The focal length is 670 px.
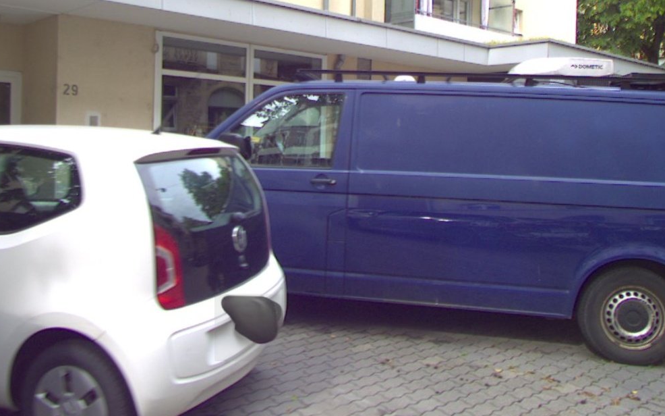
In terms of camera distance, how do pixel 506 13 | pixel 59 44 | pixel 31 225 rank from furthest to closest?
pixel 506 13
pixel 59 44
pixel 31 225

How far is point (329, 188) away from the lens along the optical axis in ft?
16.7

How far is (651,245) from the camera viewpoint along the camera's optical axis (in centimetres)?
489

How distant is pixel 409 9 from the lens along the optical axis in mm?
18048

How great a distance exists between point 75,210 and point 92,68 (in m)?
7.20

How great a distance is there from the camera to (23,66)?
994 cm

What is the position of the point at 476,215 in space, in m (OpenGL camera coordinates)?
(1.03, -0.04, -4.96)

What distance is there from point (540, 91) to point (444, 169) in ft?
2.95

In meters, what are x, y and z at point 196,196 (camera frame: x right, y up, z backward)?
(-0.78, 0.07, -3.80)

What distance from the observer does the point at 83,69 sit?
935cm

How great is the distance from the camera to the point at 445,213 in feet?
16.5

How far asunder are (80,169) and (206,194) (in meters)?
1.23

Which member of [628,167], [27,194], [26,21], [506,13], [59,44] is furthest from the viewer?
[506,13]

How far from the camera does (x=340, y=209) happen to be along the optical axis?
510 cm

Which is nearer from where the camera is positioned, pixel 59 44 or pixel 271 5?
pixel 59 44

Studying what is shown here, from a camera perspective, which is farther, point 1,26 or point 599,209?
point 1,26

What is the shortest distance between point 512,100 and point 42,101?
719cm

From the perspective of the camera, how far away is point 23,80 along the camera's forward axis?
32.7 ft

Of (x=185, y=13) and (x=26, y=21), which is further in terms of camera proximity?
(x=26, y=21)

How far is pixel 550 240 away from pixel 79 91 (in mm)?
7034

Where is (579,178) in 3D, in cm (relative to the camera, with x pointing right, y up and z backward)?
(174, 21, -492)

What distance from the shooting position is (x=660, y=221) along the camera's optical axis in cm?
487

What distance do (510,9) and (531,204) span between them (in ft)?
59.3
